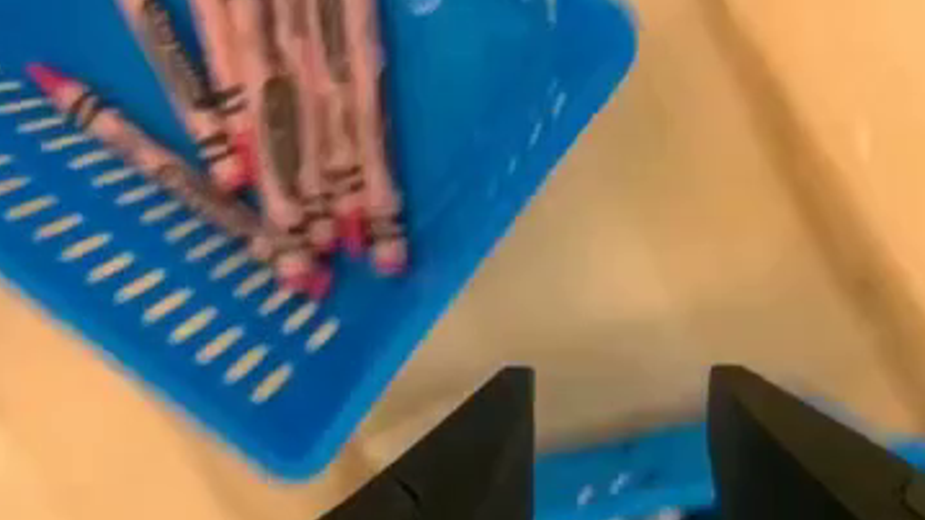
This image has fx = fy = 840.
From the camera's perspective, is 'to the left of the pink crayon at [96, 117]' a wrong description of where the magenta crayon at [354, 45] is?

Yes.

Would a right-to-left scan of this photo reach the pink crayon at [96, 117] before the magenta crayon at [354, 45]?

No.

